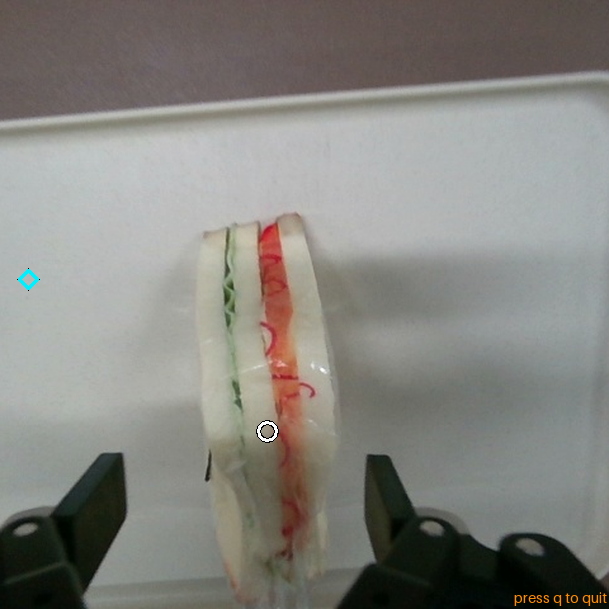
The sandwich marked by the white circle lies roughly 15 mm from the fingertips.
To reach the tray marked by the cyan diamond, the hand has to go left.
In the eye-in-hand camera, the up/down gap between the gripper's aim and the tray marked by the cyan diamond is 55 mm up.
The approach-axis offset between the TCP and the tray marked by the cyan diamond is 82 mm.
